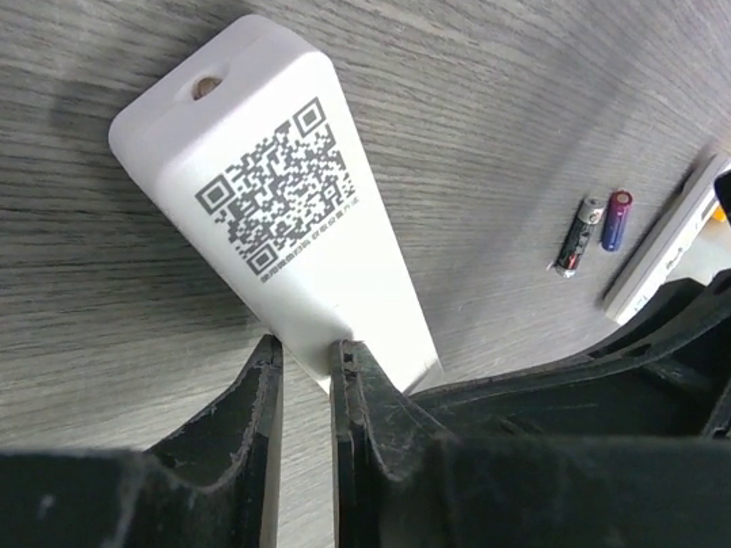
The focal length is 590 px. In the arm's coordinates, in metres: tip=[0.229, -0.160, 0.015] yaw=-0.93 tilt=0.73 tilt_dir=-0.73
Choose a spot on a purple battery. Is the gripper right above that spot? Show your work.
Purple battery: pixel (619, 200)
Spot straight below the gripper: (278, 317)
Error right in the picture ≈ 0.220 m
Error up in the picture ≈ -0.062 m, after correcting for the viewing angle (in raw pixels, the point is above the landing spot)
Picture right, in the arm's axes = (cos(yaw), sin(yaw)) = (cos(-0.93), sin(-0.93)) = (0.598, -0.802)
Picture up, in the arm's axes = (-sin(yaw), cos(yaw)) = (0.802, 0.598)
Move = error right * picture right + error up * picture up = 0.220 * (0.598, -0.802) + (-0.062) * (0.802, 0.598) = (0.082, -0.214) m
Target = tip + move = (0.229, -0.160) + (0.082, -0.214) = (0.311, -0.374) m
Length of the move = sqrt(0.082^2 + (-0.214)^2) = 0.229 m
Lined up (within 0.02 m)? 0.229 >= 0.02, so no
